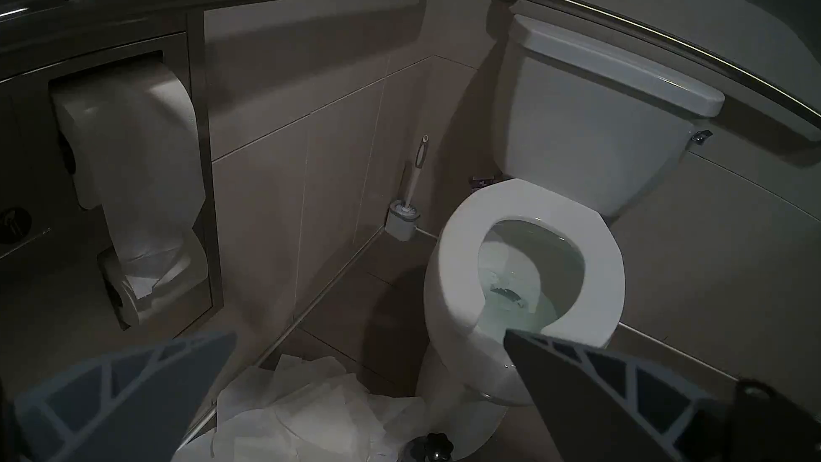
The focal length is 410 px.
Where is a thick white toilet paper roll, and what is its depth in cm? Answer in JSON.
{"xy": [125, 118], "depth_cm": 35.2}
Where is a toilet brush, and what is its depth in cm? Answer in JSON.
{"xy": [404, 216], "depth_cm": 139.6}
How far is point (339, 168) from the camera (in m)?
0.927
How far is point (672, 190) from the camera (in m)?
1.005
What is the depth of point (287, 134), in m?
0.685
